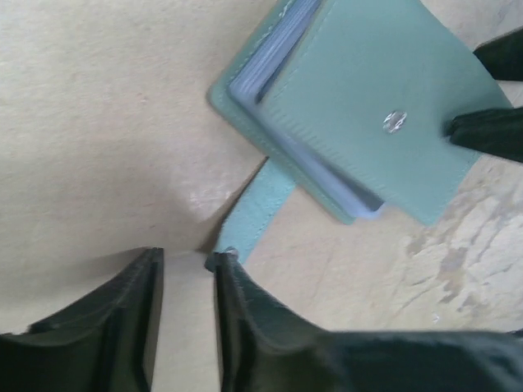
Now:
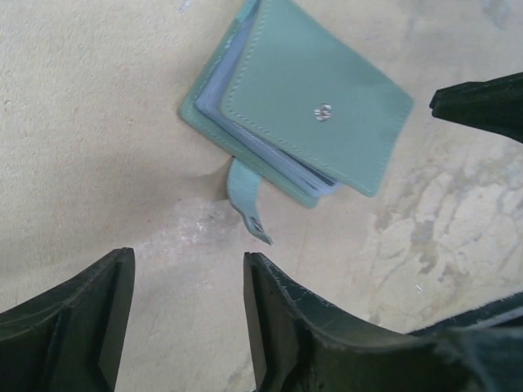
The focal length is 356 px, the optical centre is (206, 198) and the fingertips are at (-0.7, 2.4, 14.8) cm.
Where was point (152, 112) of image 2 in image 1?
[174, 91]
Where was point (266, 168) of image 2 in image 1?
[304, 175]
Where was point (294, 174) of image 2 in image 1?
[337, 186]
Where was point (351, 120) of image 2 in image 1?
[426, 133]
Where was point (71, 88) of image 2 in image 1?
[70, 45]
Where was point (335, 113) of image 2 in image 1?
[409, 124]
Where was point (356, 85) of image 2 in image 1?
[443, 85]
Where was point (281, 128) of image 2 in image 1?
[339, 135]
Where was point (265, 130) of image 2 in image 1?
[316, 139]
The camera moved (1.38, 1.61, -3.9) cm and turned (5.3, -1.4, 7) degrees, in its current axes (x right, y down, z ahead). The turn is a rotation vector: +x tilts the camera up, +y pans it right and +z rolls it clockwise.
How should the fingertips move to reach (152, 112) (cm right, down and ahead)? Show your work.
Match in image 1: (174, 91)
Lens distortion: small
Without the rotation = (174, 91) rotated by (-5.3, 1.4, -7) degrees = (173, 130)
Shift in x = 173 - 152 = 21 px
Pixels from centre = 173 - 206 = -33 px
Depth = (focal length * move right - pixels from centre * move ahead) / shift = (356 * 1.38 - (-33) * (-3.9)) / 21 = (491.28 - 128.7) / 21 = 362.58 / 21 = 17.3 cm
Right of the camera = (x - centre x) * depth / focal length = (152 - 206) * 17.3 / 356 = -2.6 cm
Down from the camera = (y - centre y) * depth / focal length = (112 - 198) * 17.3 / 356 = -4.2 cm
From the fingertips = (right, down, depth) - fingertips = (-2.6, -4.2, 17.3) - (-0.7, 2.4, 14.8) = (-1.9, -6.6, 2.5) cm
Between the fingers? no
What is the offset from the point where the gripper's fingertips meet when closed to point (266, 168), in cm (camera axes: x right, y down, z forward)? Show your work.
Match in image 1: (304, 175)
Lens distortion: small
Without the rotation = (304, 175) rotated by (-5.3, 1.4, -7) degrees = (312, 195)
Shift in x = 312 - 266 = 46 px
Pixels from centre = 312 - 206 = 106 px
Depth = (focal length * move right - pixels from centre * move ahead) / shift = (356 * 1.38 - 106 * (-3.9)) / 46 = (491.28 - (-413.4)) / 46 = 904.68 / 46 = 19.7 cm
Right of the camera = (x - centre x) * depth / focal length = (266 - 206) * 19.7 / 356 = 3.3 cm
Down from the camera = (y - centre y) * depth / focal length = (168 - 198) * 19.7 / 356 = -1.7 cm
From the fingertips = (right, down, depth) - fingertips = (3.3, -1.7, 19.7) - (-0.7, 2.4, 14.8) = (4.0, -4.1, 4.9) cm
Between the fingers? no
